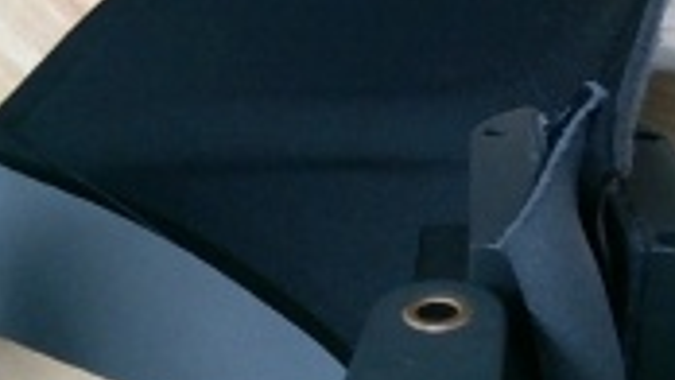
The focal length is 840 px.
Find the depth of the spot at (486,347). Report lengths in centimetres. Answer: 6.8 cm
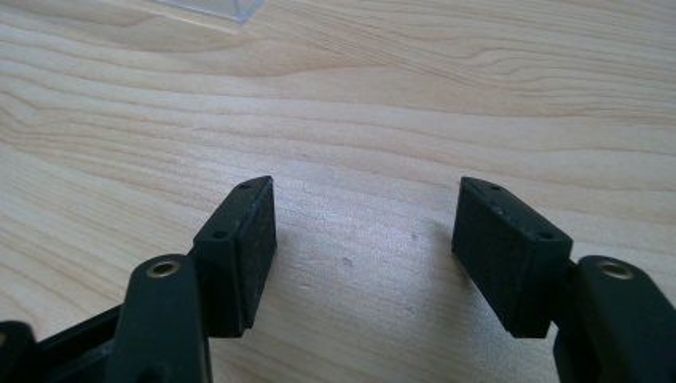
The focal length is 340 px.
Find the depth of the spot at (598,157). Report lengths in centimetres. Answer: 12.3 cm
